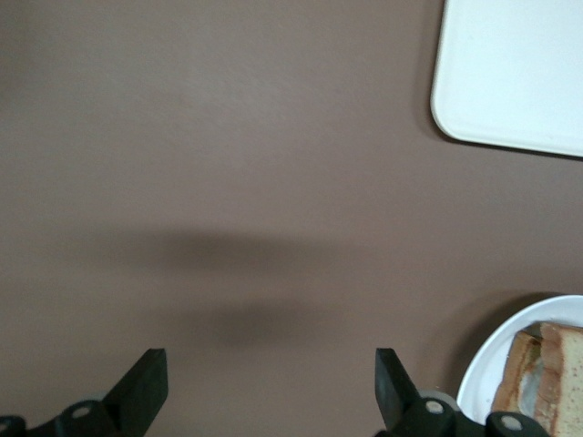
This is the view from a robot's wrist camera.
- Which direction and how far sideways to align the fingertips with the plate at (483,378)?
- 8.0 in to the right.
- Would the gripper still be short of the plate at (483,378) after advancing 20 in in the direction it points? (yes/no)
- No.
